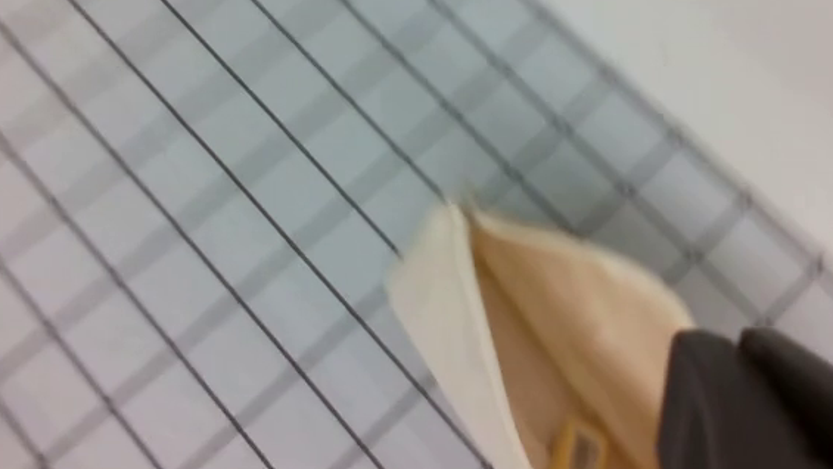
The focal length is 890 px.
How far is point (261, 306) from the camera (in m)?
0.468
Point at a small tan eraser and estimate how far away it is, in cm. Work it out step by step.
Pixel: (575, 454)
Edges: (552, 453), (608, 453)
Size in pixels = 608 - 552 = 56 px
True size ~ 2.7 cm
Depth = focal length * true size / size in pixels = 890 * 2.7 / 56 = 42.9 cm
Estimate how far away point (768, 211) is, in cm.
50.3
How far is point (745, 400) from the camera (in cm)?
9.6
